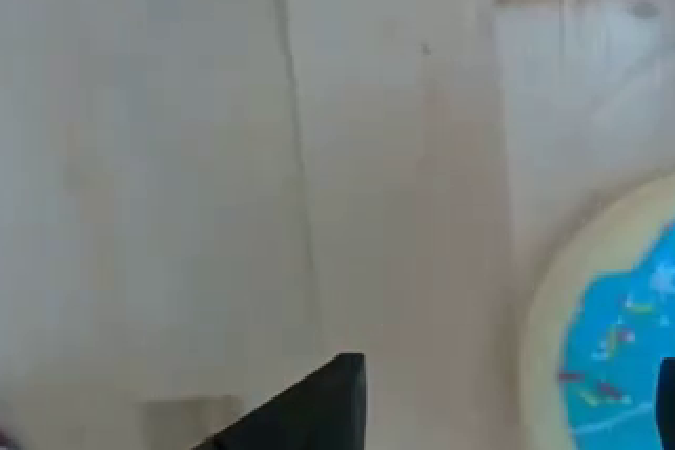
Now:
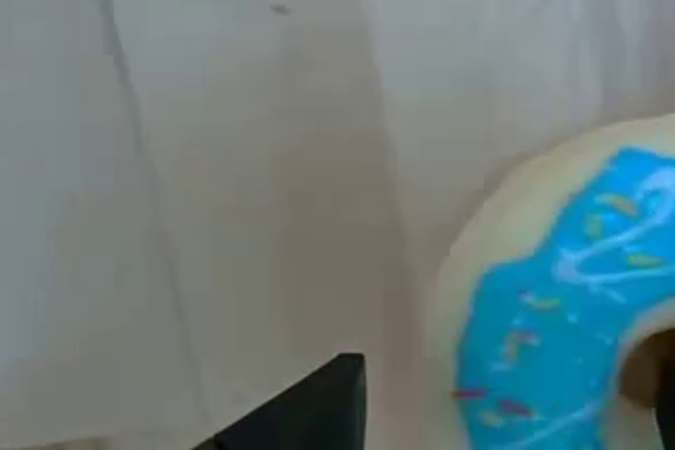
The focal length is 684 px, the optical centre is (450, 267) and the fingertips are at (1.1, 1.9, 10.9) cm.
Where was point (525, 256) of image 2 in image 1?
[629, 269]
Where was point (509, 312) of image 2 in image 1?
[614, 313]
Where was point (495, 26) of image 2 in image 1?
[603, 80]
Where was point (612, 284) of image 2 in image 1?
out of view
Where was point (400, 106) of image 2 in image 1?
[518, 141]
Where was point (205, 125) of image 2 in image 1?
[353, 143]
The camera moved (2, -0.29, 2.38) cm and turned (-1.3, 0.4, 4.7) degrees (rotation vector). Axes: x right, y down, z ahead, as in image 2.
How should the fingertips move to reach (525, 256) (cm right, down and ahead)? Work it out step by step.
In image 1: (629, 269)
Lens distortion: small
Corrected for the turn = (629, 269) rotated by (1.3, -0.4, -4.7) degrees = (623, 239)
Disparity in x = 623 - 525 = 98 px
Pixels from centre = 623 - 450 = 173 px
Depth = (focal length · move right - pixels from centre · move ahead) / disparity = (684 · 2 - 173 · 2.38) / 98 = (1368 - 411.74) / 98 = 956.26 / 98 = 9.8 cm
Right of the camera = (x - centre x) · depth / focal length = (525 - 450) · 9.8 / 684 = 1.1 cm
Down from the camera = (y - centre y) · depth / focal length = (256 - 267) · 9.8 / 684 = -0.2 cm
From the fingertips = (right, down, depth) - fingertips = (1.1, -0.2, 9.8) - (1.1, 1.9, 10.9) = (0.0, -2.1, -1.1) cm
Would the fingertips close on that exact spot? no
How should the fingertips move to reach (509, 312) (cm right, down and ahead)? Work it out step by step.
In image 1: (614, 313)
Lens distortion: small
Corrected for the turn = (614, 313) rotated by (1.3, -0.4, -4.7) degrees = (611, 284)
Disparity in x = 611 - 509 = 102 px
Pixels from centre = 611 - 450 = 161 px
Depth = (focal length · move right - pixels from centre · move ahead) / disparity = (684 · 2 - 161 · 2.38) / 102 = (1368 - 383.18) / 102 = 984.82 / 102 = 9.7 cm
Right of the camera = (x - centre x) · depth / focal length = (509 - 450) · 9.7 / 684 = 0.8 cm
Down from the camera = (y - centre y) · depth / focal length = (312 - 267) · 9.7 / 684 = 0.6 cm
From the fingertips = (right, down, depth) - fingertips = (0.8, 0.6, 9.7) - (1.1, 1.9, 10.9) = (-0.3, -1.3, -1.2) cm
Would the fingertips close on that exact spot? maybe
